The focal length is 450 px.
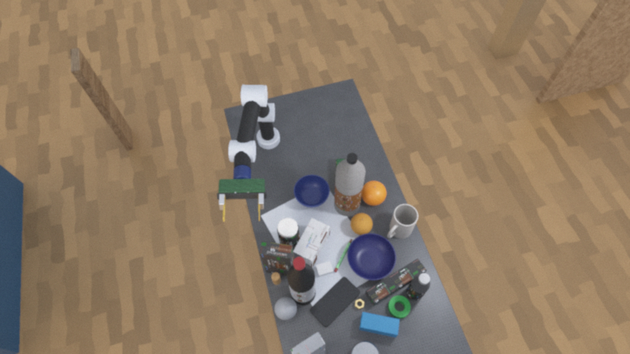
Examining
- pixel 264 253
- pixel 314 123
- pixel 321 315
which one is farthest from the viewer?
pixel 314 123

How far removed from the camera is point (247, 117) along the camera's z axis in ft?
4.272

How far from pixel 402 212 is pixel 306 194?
0.334m

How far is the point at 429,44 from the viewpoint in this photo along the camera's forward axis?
2.779m

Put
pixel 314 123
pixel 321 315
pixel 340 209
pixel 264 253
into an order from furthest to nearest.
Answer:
pixel 314 123 > pixel 340 209 > pixel 321 315 > pixel 264 253

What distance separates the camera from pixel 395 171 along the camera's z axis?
234.7 centimetres

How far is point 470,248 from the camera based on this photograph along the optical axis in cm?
213.8

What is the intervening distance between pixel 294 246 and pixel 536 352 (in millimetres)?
1231

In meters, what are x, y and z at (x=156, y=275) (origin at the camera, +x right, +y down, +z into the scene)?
(-0.737, 0.459, 2.094)

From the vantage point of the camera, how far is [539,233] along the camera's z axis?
7.122 feet

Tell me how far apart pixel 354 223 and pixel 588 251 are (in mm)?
1361

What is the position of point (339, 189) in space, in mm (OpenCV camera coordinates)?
(76, 38, 1376)

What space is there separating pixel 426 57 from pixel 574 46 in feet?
2.651

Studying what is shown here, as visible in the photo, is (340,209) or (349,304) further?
(340,209)

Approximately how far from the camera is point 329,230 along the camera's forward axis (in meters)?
1.449

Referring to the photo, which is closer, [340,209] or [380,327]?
[380,327]

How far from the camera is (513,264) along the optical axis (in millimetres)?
2098

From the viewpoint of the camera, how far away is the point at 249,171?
4.126 ft

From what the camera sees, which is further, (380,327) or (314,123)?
(314,123)

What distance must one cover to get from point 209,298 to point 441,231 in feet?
3.741

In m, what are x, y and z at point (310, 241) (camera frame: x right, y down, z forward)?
(-0.014, 0.203, 1.404)

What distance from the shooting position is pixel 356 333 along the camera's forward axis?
1.339m

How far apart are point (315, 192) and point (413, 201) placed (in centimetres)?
85.6
